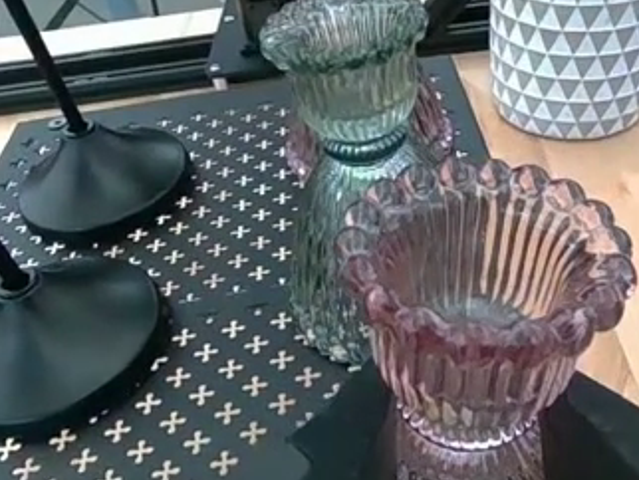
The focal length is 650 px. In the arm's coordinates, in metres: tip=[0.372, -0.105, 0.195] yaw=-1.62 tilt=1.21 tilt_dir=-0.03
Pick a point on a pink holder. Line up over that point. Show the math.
Pink holder: at (481, 298)
Going straight down, the gripper lands at: (473, 396)
Offset right in the picture ≈ 0.002 m
Offset up in the picture ≈ 0.005 m
Picture right, in the arm's axes = (cos(yaw), sin(yaw)) = (cos(-1.62), sin(-1.62)) = (-0.049, -0.999)
Picture up, in the arm's axes = (-sin(yaw), cos(yaw)) = (0.999, -0.049)
Move = offset right * picture right + offset up * picture up = 0.002 * (-0.049, -0.999) + 0.005 * (0.999, -0.049) = (0.005, -0.002) m
Goal = tip + move = (0.372, -0.105) + (0.005, -0.002) = (0.377, -0.107) m
Distance to move = sqrt(0.005^2 + (-0.002)^2) = 0.005 m
Already lined up (within 0.02 m)? 0.005 < 0.02, so yes
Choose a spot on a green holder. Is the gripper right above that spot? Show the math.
Green holder: at (350, 157)
Going straight down, the gripper lands at: (473, 396)
Offset right in the picture ≈ -0.026 m
Offset up in the picture ≈ 0.075 m
Picture right, in the arm's axes = (cos(yaw), sin(yaw)) = (cos(-1.62), sin(-1.62)) = (-0.049, -0.999)
Picture up, in the arm's axes = (-sin(yaw), cos(yaw)) = (0.999, -0.049)
Move = offset right * picture right + offset up * picture up = -0.026 * (-0.049, -0.999) + 0.075 * (0.999, -0.049) = (0.076, 0.022) m
Goal = tip + move = (0.372, -0.105) + (0.076, 0.022) = (0.448, -0.083) m
Distance to move = sqrt(0.076^2 + 0.022^2) = 0.079 m
Lined up (within 0.02 m)? 0.079 >= 0.02, so no
